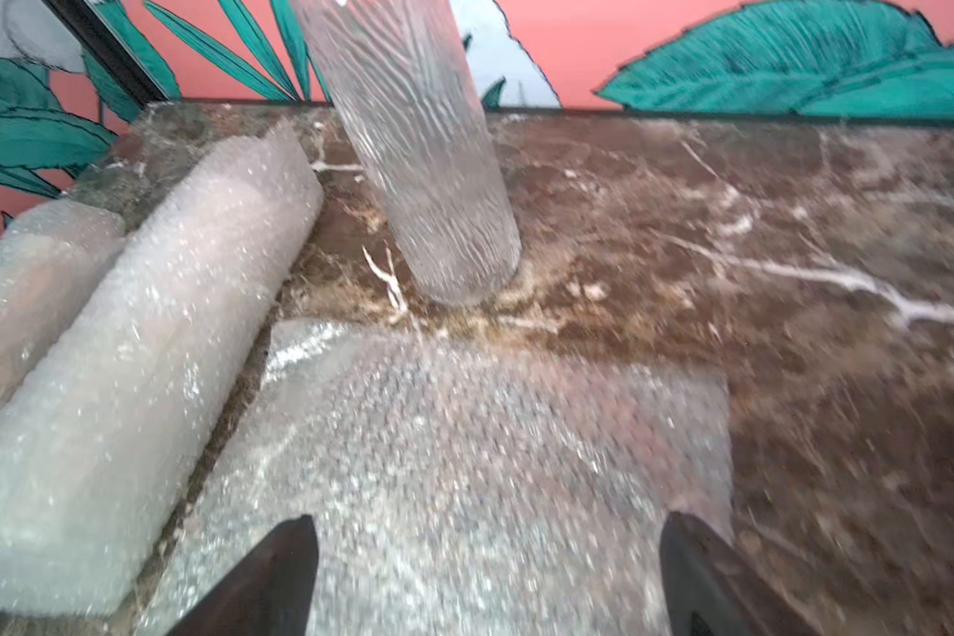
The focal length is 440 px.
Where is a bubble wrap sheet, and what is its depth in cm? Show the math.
Location: (488, 478)
Edge pixels: (201, 494), (729, 502)
Apparent size = sqrt((729 - 201)^2 + (502 - 494)^2) = 528 px
True size ≈ 30.9 cm
Depth = focal length * true size / apparent size = 440 * 30.9 / 528 = 25.8 cm
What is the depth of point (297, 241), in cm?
36.5
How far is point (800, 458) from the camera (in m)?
0.221
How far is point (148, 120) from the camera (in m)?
0.593
